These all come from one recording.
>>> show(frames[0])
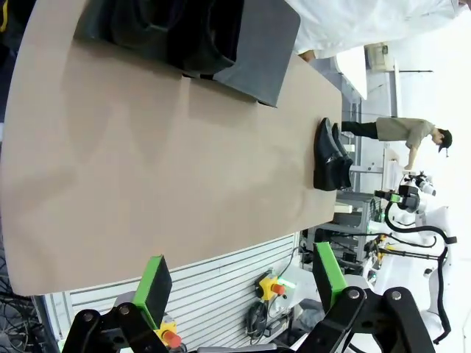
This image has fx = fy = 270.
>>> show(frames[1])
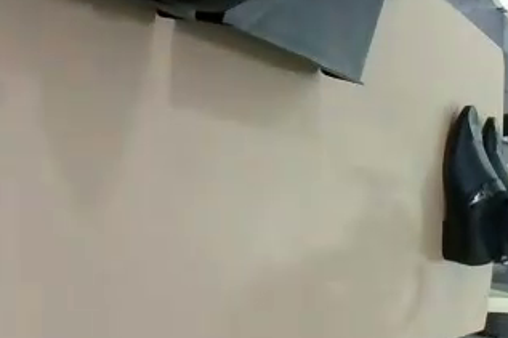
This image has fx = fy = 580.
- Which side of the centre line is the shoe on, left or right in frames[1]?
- right
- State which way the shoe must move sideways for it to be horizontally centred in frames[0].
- left
